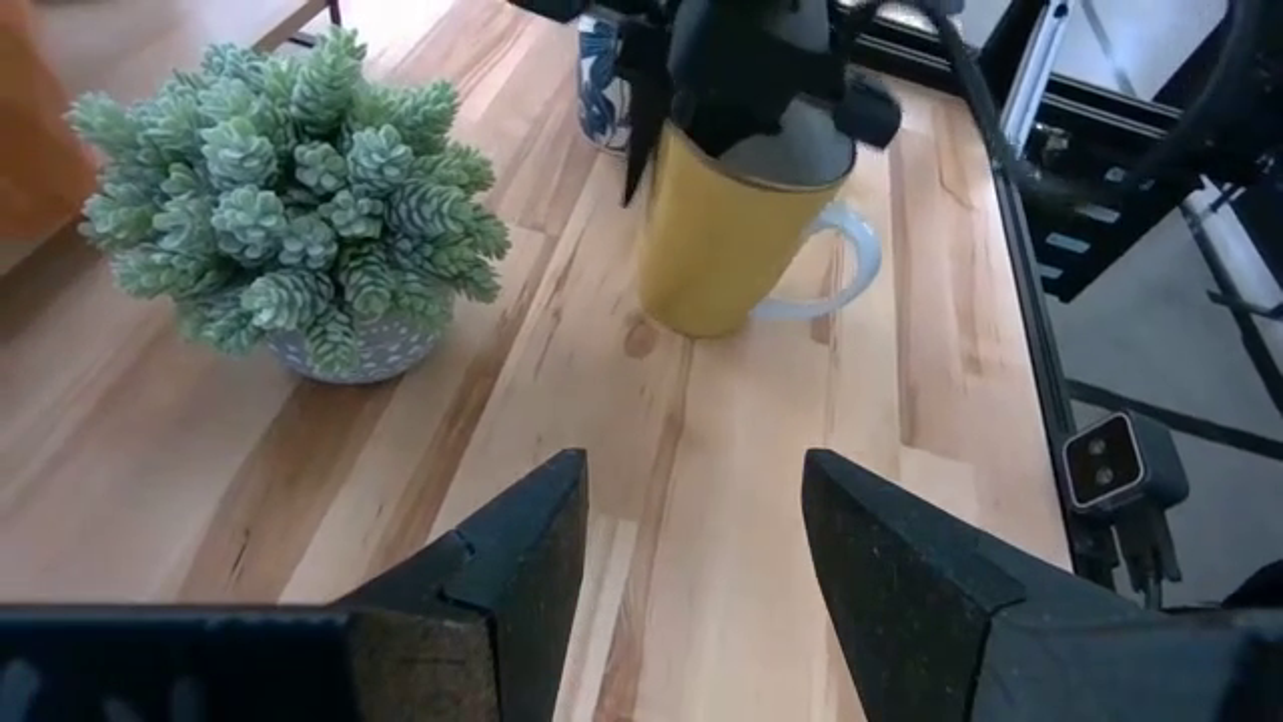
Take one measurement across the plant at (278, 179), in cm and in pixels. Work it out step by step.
Actual size ~ 13.6 cm
Edge pixels: (228, 47), (350, 366)
Size in pixels = sqrt((350 - 228)**2 + (366 - 47)**2) = 342 px
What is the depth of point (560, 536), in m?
0.08
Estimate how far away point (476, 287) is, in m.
0.27
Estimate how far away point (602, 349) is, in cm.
35.9
